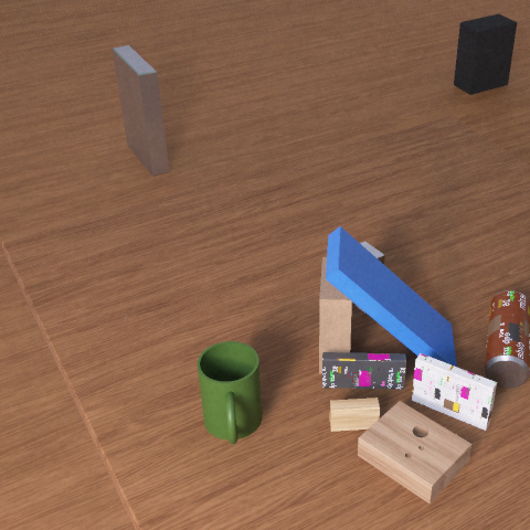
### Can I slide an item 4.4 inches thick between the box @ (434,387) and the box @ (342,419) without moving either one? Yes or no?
no

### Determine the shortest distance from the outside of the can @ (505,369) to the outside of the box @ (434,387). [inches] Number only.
2.1

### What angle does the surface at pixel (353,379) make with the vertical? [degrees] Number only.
0

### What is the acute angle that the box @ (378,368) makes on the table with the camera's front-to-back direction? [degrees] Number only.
84

